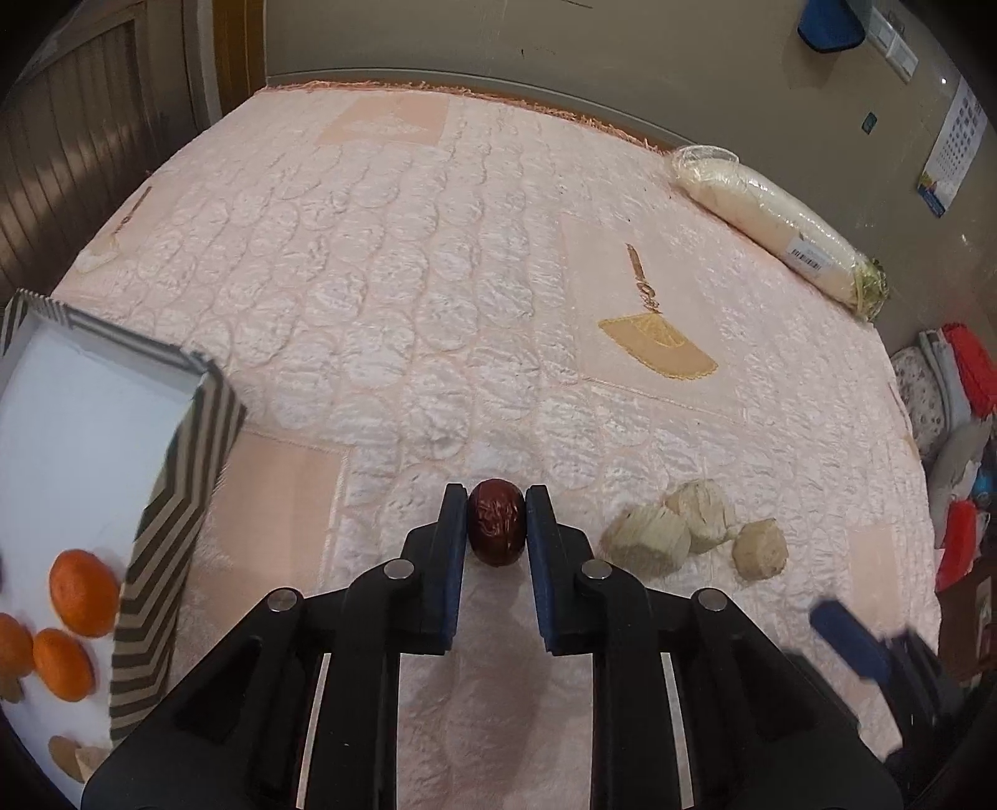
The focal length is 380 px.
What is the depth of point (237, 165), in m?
0.204
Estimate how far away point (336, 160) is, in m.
0.218
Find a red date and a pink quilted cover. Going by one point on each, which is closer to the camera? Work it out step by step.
Red date: pixel (496, 522), depth ≈ 11.0 cm
Pink quilted cover: pixel (399, 312), depth ≈ 16.4 cm
Comparison: 11.0 < 16.4
Closer: red date
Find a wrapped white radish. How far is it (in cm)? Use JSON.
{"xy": [773, 231], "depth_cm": 26.0}
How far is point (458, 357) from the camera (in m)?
0.160
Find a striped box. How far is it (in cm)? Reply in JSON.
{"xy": [181, 499], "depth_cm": 9.0}
